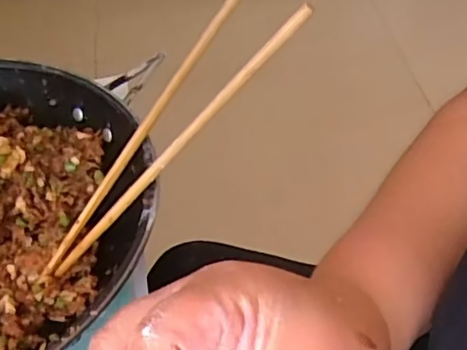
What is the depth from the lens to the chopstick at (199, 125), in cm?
37.4
